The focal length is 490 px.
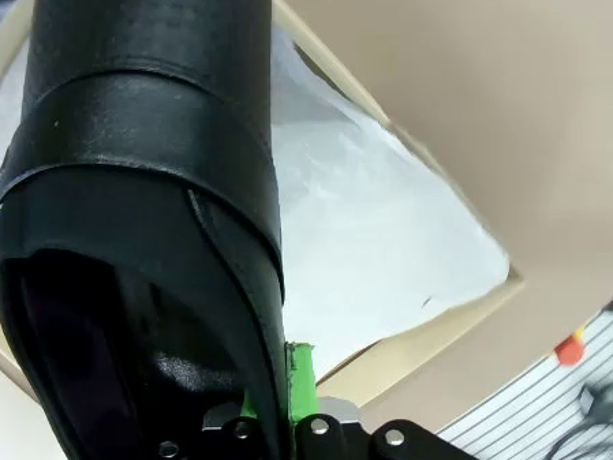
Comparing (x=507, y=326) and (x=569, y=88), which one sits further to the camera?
(x=507, y=326)

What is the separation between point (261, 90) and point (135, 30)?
0.110 feet

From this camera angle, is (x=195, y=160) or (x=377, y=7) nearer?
(x=195, y=160)

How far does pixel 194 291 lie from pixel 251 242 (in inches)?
0.68

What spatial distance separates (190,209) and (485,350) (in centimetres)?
45.4

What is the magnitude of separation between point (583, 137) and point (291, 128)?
0.270m

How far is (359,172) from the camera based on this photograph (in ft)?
0.927

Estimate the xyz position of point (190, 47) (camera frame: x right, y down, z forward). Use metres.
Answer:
(-0.024, -0.039, 0.098)

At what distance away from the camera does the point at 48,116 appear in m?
0.089

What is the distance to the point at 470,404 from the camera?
50.0 cm

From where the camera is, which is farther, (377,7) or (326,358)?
(326,358)

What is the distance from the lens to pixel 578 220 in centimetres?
42.0

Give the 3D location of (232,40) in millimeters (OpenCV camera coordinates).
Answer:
(-17, -43, 107)

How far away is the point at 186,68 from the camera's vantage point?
0.097m

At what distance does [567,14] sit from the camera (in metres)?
0.348

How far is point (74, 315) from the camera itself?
11.3 centimetres

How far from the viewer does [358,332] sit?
0.422 metres
